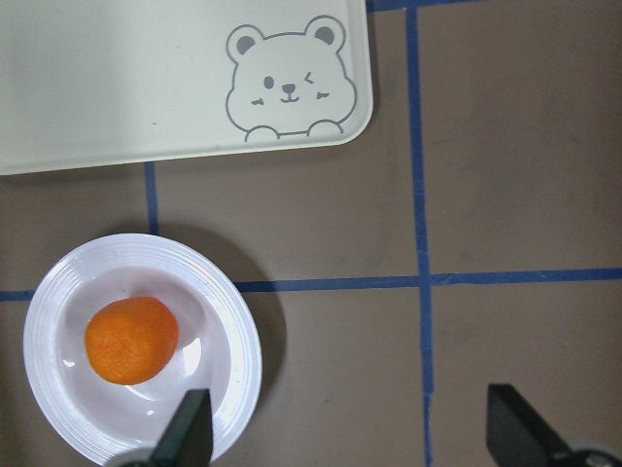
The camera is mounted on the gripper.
(1) Which way is the orange at [132, 335] from the gripper, left or right?
Solution: left
(2) What's the left-right separation from the fingertips to the round plate at [107, 418], in metres? Roughly is fine.
Solution: left 0.21
(3) Forward distance along the gripper's axis, fingertips to the tray at [111, 82], in metres? Roughly is fine. Leave out the unit.
Solution: 0.27
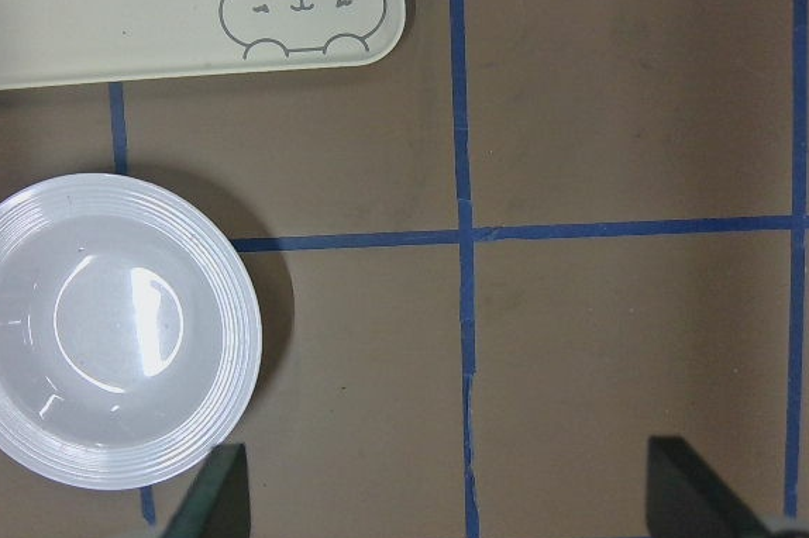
(4) Which way is the round plate at [102, 317] from the gripper, left or right?
Solution: left
(5) Forward distance along the gripper's axis, fingertips to the round plate at [102, 317], in metres? Roughly is fine. Leave out the unit.
Solution: 0.31
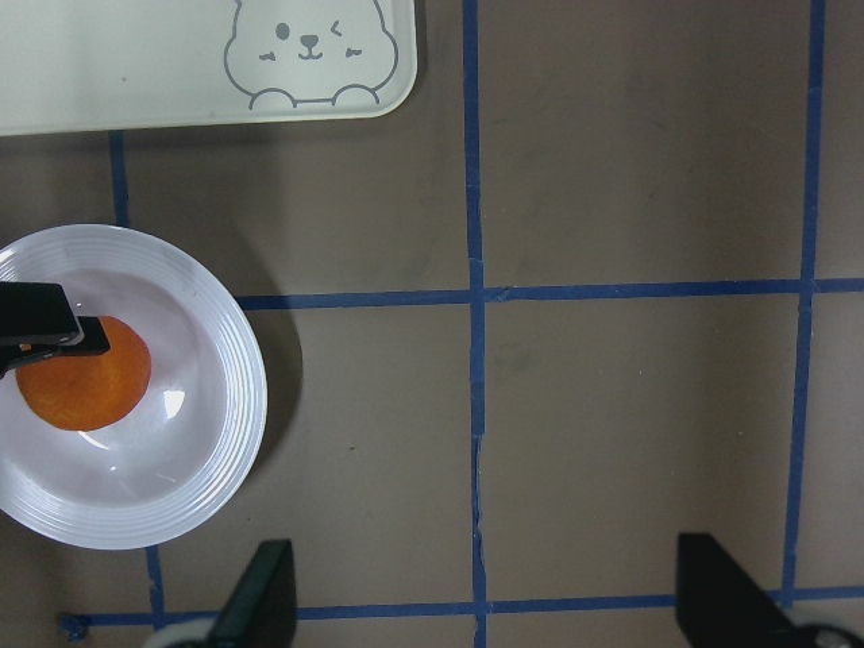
(6) Which way is the round plate at [127, 485] from the gripper, left or right?
Solution: left
(7) Forward distance along the gripper's axis, fingertips to the orange at [83, 394], in metres? Roughly is fine. Leave out the unit.
Solution: 0.22
